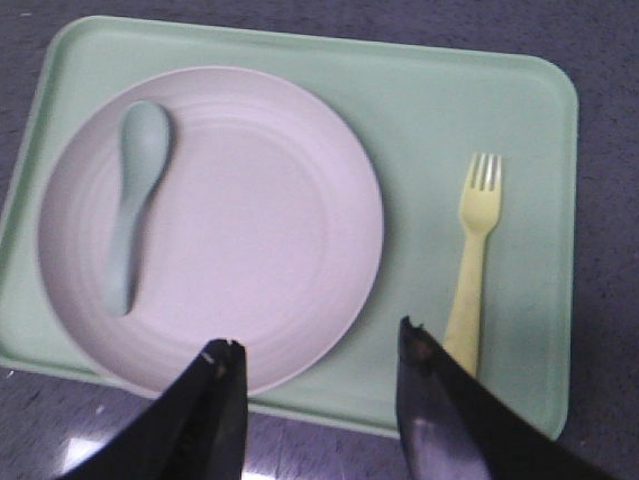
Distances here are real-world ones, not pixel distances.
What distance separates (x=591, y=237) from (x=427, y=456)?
311 millimetres

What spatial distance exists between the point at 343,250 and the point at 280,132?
0.097 meters

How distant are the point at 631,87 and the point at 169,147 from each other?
0.325 m

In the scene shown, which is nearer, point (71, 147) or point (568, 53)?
point (71, 147)

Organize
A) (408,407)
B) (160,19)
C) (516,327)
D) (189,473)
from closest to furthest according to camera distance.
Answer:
(189,473), (408,407), (516,327), (160,19)

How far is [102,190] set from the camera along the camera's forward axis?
1.277 feet

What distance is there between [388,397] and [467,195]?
141 mm

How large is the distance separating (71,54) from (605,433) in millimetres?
446

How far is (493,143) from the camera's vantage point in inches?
14.96

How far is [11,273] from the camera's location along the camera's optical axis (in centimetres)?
38.0

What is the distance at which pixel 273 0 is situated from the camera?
1.388 ft

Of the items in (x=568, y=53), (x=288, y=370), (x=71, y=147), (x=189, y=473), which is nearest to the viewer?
(x=189, y=473)

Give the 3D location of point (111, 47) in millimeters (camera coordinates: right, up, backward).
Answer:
(-158, 146, -418)

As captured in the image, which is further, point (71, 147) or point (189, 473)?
point (71, 147)

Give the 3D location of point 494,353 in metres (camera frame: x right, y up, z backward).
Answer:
(0.108, -0.070, -0.346)

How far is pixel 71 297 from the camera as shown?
0.360 m

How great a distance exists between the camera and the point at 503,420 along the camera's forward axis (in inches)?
3.15

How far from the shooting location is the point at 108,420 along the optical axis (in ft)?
1.168

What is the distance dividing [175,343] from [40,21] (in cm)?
28.0

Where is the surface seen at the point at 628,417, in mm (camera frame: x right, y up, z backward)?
(181, -104, -333)

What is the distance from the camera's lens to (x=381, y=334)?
1.160 ft

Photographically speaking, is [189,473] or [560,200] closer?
[189,473]

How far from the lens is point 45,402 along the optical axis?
1.184 ft
